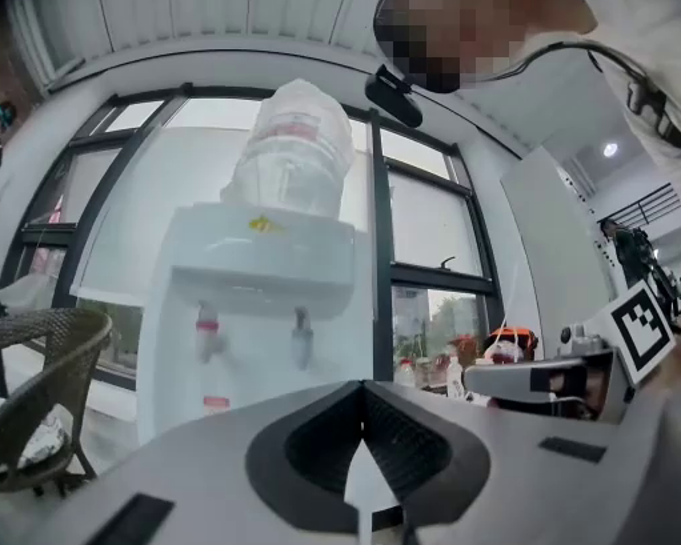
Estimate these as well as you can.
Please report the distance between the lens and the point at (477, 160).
about 4.8 ft
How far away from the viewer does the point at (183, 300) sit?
about 0.8 ft
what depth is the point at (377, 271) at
about 3.2 ft
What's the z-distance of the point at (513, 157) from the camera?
about 5.4 ft
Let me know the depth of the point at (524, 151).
about 5.4 ft
